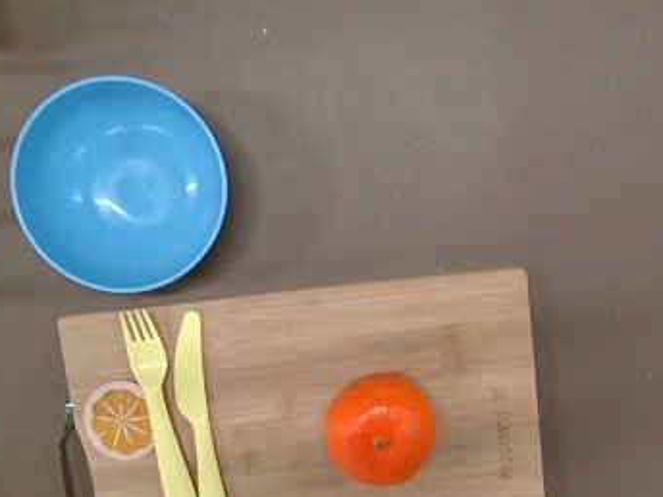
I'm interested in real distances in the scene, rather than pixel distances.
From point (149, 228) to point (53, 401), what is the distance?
0.486ft

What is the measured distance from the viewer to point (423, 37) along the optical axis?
524 mm

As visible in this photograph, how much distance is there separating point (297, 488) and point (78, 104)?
11.69 inches

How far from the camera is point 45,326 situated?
552mm

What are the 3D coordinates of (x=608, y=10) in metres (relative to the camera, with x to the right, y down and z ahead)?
(0.192, -0.165, 0.514)

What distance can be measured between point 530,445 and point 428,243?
164 mm

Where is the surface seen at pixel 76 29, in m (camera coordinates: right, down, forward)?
(-0.171, -0.147, 0.539)

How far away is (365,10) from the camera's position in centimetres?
52.5

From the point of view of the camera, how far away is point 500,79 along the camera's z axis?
0.521 m

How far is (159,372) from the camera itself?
0.528m

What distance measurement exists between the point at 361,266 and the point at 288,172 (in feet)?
0.273

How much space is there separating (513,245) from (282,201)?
0.547 ft

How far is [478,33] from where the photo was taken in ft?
1.709

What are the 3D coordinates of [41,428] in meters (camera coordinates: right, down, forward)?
(-0.210, 0.132, 0.557)

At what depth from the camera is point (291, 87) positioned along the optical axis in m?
0.531

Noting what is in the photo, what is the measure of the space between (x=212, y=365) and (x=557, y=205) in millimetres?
269

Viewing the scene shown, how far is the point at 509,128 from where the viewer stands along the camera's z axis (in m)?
0.523

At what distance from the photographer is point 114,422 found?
0.535 m
